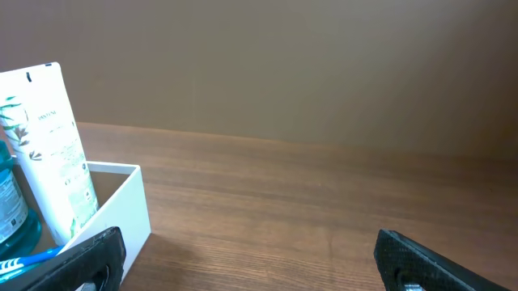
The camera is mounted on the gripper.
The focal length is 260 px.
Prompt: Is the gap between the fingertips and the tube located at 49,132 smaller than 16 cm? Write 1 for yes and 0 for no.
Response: 0

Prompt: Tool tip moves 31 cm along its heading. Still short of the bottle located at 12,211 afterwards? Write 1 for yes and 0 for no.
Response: 0

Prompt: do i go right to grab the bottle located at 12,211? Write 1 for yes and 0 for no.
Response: 0

